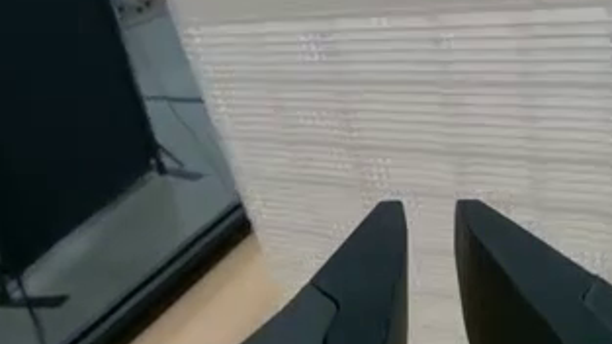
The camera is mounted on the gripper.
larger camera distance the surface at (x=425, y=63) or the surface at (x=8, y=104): The surface at (x=8, y=104).
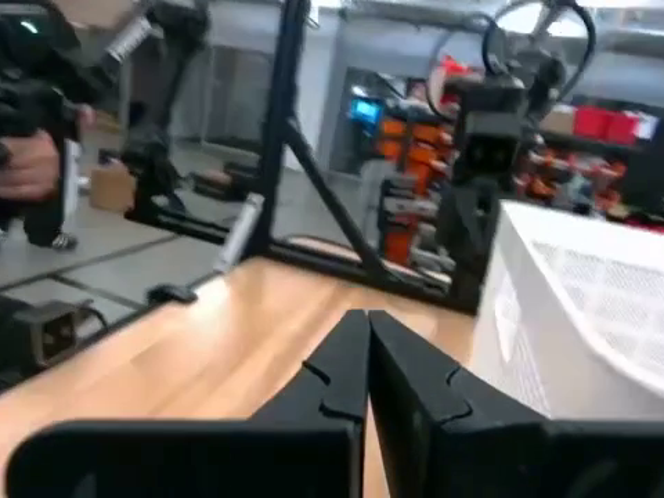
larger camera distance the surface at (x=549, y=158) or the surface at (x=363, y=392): The surface at (x=549, y=158).
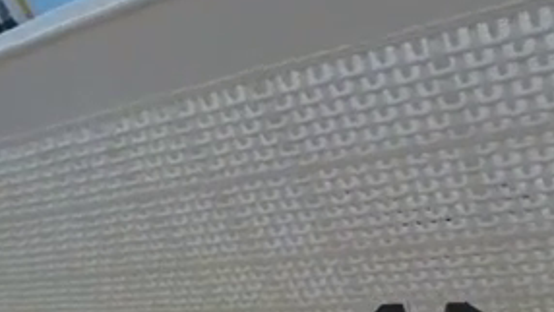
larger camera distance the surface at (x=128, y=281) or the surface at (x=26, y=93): The surface at (x=128, y=281).
